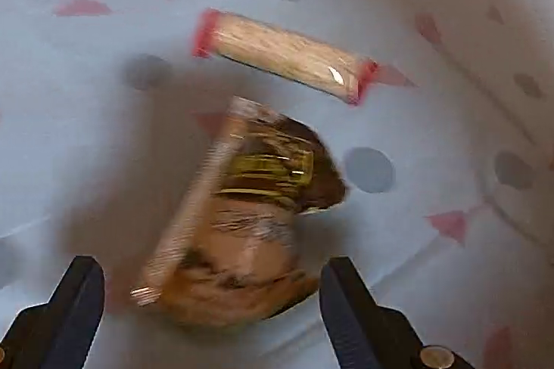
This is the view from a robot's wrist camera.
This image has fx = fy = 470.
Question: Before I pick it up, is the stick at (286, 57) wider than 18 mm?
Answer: yes

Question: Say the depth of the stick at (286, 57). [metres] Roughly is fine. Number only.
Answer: 0.27

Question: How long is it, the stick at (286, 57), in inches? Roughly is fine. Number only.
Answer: 5

